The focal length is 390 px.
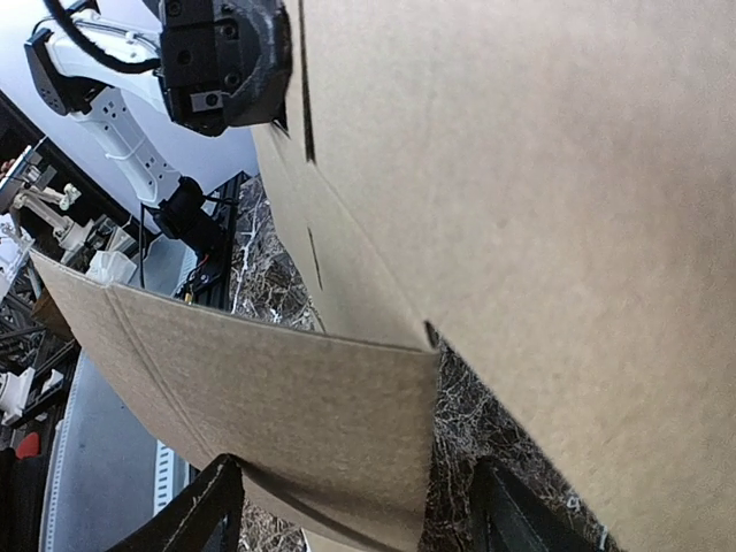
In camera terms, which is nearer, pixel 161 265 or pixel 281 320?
pixel 281 320

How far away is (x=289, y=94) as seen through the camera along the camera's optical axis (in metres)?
0.104

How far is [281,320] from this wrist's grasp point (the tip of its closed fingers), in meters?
0.378

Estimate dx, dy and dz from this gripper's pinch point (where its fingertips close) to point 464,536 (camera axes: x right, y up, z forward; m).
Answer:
(0.077, -0.135, 0.141)

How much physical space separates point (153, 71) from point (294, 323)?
0.302 m

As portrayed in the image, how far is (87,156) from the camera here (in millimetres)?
682

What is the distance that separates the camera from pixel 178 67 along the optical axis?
14.4 centimetres

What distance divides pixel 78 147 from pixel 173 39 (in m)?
0.754

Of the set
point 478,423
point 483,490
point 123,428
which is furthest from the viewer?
point 123,428

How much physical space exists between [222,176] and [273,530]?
2.345 feet

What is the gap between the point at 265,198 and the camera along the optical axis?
669mm

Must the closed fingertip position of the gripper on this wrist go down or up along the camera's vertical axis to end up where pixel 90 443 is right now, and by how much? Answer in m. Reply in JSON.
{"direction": "down", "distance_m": 0.232}

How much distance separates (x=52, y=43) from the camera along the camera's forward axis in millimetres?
259

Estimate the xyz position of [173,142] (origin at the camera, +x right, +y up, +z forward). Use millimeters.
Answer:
(-384, 282, 731)

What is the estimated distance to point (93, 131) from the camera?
40.2 centimetres

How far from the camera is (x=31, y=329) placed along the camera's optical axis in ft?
8.780

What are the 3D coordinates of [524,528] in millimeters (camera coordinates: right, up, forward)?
(32, -48, 60)

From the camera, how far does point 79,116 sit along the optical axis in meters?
0.369

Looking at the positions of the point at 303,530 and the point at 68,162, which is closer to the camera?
the point at 303,530

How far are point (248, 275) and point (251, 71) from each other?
0.439 m

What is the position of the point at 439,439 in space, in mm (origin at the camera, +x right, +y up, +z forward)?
(65, -129, 290)

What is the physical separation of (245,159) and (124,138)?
0.372m

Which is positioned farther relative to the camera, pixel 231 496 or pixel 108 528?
pixel 108 528

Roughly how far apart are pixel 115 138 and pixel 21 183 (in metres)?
0.702

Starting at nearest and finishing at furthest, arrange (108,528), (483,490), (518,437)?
1. (483,490)
2. (518,437)
3. (108,528)

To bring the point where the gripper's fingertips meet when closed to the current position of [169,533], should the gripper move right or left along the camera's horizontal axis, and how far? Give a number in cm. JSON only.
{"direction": "left", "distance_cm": 3.5}

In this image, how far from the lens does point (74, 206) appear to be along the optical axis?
116.4cm
